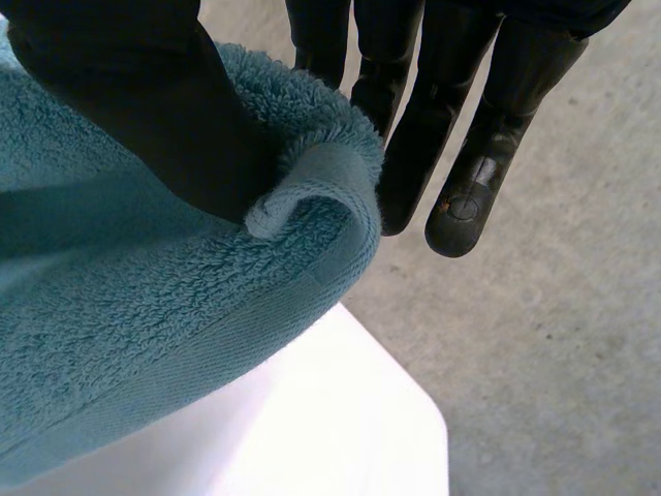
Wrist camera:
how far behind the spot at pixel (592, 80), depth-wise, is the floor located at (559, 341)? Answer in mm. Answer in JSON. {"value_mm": 82}
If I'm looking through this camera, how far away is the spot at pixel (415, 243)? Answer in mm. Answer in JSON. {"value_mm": 631}
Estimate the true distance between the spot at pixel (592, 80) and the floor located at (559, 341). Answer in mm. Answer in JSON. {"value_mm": 369}
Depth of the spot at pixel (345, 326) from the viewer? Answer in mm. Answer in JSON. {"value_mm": 635}
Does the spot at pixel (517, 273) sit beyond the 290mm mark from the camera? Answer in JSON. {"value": true}
